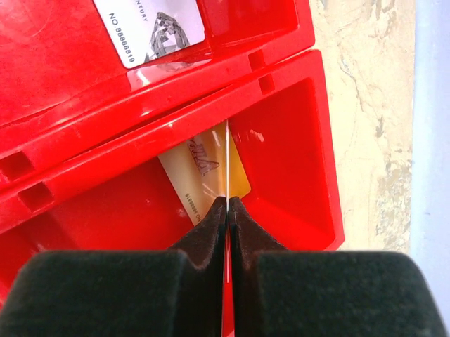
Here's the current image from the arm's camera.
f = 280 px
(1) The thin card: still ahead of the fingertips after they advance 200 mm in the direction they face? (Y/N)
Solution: N
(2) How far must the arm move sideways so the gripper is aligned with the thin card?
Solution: left by 44 mm
